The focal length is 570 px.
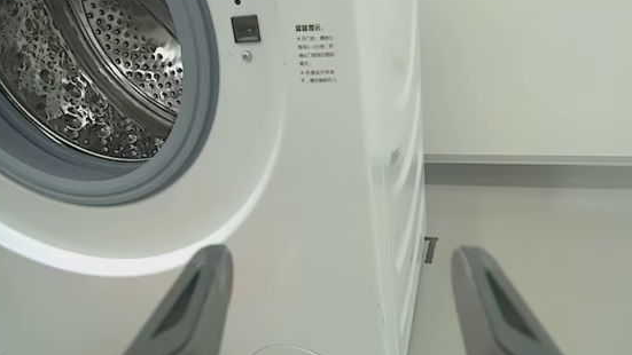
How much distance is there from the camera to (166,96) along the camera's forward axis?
841mm

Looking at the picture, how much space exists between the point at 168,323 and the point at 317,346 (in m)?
0.496

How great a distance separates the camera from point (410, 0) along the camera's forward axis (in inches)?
28.81

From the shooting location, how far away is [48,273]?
1.954 ft

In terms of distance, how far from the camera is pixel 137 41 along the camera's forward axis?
33.02 inches

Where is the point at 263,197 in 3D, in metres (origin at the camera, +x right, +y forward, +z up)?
(-0.048, 0.495, -0.018)

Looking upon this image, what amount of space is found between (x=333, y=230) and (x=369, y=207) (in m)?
0.041

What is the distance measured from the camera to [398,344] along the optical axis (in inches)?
24.60

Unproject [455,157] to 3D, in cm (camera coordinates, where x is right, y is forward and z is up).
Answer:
(26.8, 110.2, 3.8)

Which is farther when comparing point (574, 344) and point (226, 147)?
point (574, 344)

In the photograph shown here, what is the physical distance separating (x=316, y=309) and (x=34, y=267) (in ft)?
1.015

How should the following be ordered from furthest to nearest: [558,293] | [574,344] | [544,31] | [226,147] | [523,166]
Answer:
[523,166] → [544,31] → [558,293] → [574,344] → [226,147]

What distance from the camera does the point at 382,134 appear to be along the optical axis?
0.513 metres

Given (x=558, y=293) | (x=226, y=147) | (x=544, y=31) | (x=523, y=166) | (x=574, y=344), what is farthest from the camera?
(x=523, y=166)

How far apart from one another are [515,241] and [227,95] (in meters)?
0.646

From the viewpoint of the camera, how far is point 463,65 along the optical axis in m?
1.025

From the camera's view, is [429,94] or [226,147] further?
[429,94]

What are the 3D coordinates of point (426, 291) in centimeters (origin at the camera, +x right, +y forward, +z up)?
(16.7, 84.9, -17.5)

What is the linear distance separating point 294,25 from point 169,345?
0.374m

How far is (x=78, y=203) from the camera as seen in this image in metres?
0.566

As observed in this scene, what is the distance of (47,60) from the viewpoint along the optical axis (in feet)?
2.724

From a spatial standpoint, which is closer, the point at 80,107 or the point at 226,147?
the point at 226,147

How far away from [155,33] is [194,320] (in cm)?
79.6
